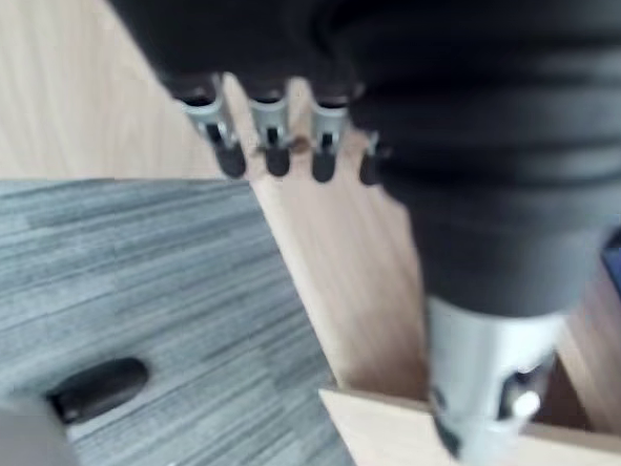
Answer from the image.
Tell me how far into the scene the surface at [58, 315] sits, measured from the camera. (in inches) 19 inches
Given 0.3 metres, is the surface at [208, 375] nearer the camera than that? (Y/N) N
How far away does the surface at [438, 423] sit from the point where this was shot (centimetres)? 7 centimetres
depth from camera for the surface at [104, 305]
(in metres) 0.51 metres
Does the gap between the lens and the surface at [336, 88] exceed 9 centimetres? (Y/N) N
